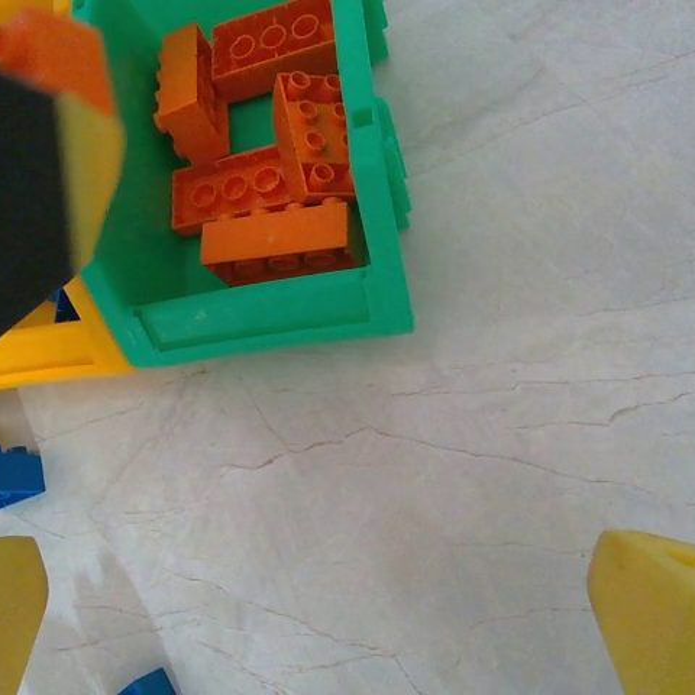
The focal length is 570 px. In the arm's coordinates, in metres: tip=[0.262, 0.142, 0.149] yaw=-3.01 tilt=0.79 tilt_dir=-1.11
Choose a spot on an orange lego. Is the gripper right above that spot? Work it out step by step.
Orange lego: pixel (191, 115)
Spot straight below the gripper: (427, 533)
Gap right in the image ~ -0.084 m
Gap up in the image ~ 0.175 m
Image right, in the arm's axes = (cos(yaw), sin(yaw)) = (cos(-3.01), sin(-3.01)) = (-0.991, -0.131)
Image up, in the arm's axes = (-sin(yaw), cos(yaw)) = (0.131, -0.991)
Move = gap right * image right + gap up * image up = -0.084 * (-0.991, -0.131) + 0.175 * (0.131, -0.991) = (0.106, -0.162) m
Goal = tip + move = (0.262, 0.142) + (0.106, -0.162) = (0.368, -0.020) m
Length of the move = sqrt(0.106**2 + (-0.162)**2) = 0.194 m
Lined up (within 0.02 m)? 0.194 >= 0.02, so no
